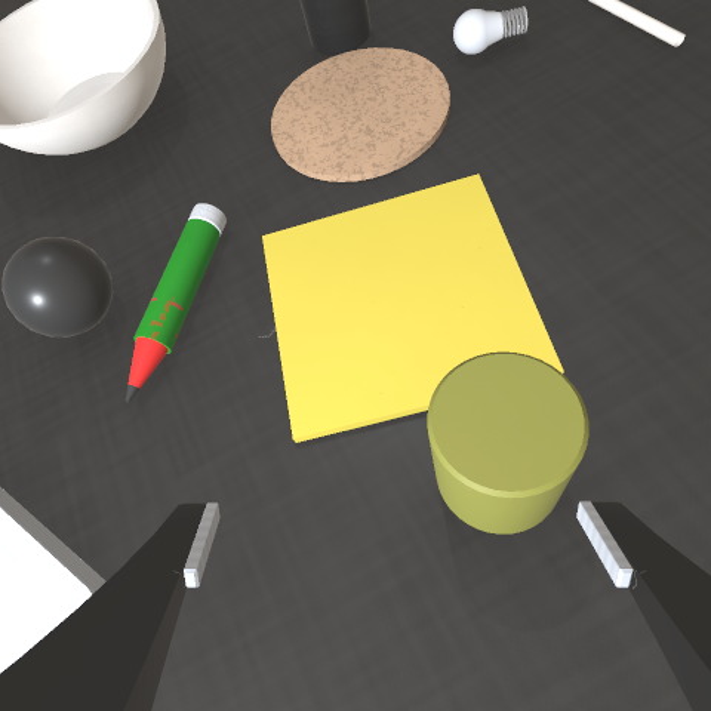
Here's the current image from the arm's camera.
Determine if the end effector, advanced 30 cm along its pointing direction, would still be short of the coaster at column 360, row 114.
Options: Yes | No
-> No
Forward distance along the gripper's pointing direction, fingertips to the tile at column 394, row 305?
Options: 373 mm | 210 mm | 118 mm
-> 118 mm
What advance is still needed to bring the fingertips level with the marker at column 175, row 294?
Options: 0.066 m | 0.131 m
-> 0.131 m
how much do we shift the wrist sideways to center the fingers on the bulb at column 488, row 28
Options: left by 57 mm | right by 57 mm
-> right by 57 mm
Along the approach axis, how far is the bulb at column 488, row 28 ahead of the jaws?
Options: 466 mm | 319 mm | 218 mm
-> 218 mm
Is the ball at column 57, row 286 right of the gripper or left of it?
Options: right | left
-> left
